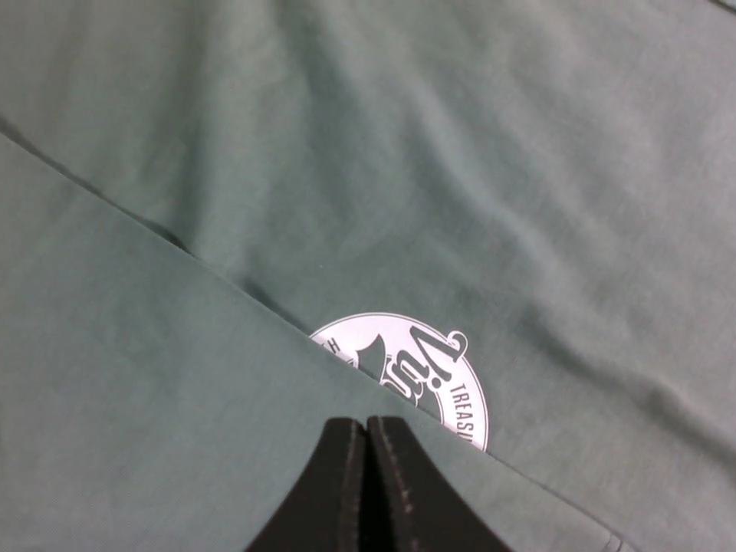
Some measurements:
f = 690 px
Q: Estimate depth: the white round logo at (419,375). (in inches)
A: The camera is 10.6 in from the white round logo at (419,375).
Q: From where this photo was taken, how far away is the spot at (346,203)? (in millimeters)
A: Around 293 mm.
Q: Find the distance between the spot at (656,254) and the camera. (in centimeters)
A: I'd estimate 28.9 cm.
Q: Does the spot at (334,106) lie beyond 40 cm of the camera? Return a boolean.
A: False
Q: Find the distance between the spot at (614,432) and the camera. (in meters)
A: I'd say 0.262 m.
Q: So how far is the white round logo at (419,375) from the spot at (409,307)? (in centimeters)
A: They're about 2.8 cm apart.
